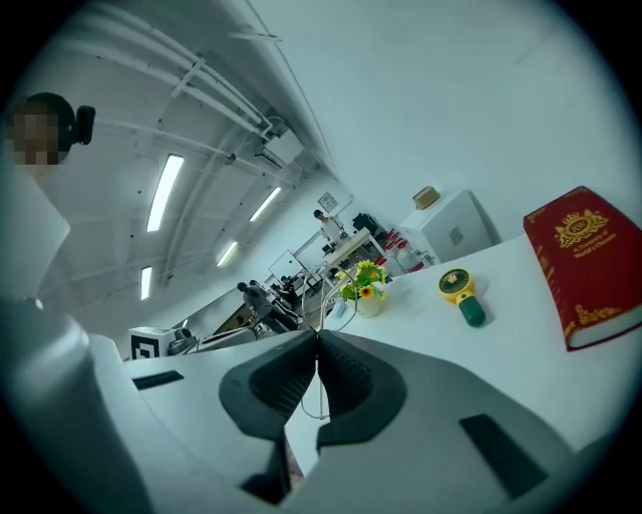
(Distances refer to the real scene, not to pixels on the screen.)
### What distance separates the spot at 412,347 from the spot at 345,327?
0.9ft

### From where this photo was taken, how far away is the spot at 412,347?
0.8ft

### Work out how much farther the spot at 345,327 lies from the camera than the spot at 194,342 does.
1.1ft

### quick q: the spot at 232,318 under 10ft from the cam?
No

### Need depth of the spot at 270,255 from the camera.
18.3ft

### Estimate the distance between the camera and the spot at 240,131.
7.0ft

